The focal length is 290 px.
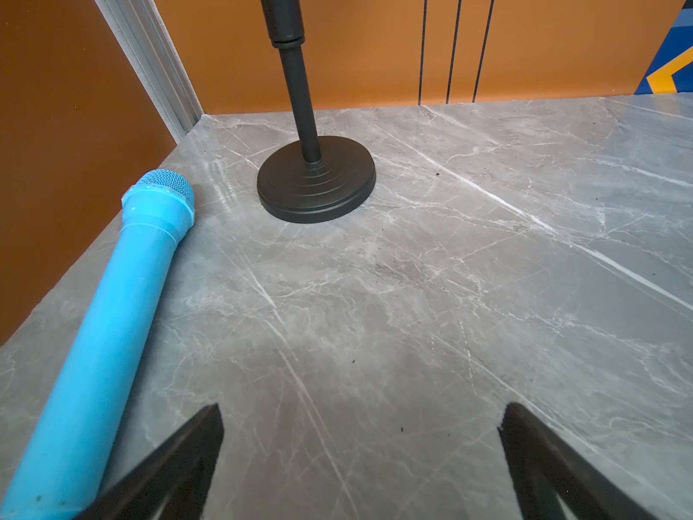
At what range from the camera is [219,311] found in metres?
0.214

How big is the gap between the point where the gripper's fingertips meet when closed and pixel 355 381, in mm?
77

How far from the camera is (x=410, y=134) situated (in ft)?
1.090

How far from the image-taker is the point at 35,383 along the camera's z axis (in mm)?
196

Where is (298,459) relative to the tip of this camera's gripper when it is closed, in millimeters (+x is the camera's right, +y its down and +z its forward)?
(-30, 46, 56)

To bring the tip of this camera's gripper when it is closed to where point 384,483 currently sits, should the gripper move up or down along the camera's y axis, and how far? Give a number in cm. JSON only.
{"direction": "down", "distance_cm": 5.1}

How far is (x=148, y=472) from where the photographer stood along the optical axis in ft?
0.231

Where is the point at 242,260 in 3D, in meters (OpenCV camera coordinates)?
(-0.083, 0.000, 0.241)

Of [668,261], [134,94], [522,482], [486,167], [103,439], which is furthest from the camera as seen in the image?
[134,94]

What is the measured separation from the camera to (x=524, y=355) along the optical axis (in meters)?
0.166

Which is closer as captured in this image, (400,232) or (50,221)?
(400,232)

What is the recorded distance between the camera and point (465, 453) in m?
0.143

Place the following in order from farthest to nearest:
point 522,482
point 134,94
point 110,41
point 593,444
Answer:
point 134,94, point 110,41, point 593,444, point 522,482

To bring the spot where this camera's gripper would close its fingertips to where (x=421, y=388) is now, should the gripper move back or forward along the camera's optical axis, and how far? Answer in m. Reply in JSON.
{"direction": "forward", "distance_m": 0.068}

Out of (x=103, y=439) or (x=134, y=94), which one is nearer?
(x=103, y=439)

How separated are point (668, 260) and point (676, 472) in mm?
136

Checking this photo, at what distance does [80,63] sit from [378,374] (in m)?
0.408

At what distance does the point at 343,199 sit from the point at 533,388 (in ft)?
0.611

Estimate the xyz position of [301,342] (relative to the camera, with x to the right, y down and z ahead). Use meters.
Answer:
(-0.028, 0.049, 0.191)

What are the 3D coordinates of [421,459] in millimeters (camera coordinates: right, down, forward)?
(38, 92, 144)

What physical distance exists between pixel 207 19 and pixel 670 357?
0.516m

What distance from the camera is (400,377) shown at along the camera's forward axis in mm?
169

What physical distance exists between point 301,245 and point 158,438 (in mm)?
143

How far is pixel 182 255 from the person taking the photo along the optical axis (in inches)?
9.94

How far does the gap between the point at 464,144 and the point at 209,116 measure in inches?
13.49

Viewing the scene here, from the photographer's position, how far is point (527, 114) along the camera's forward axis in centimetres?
33.4
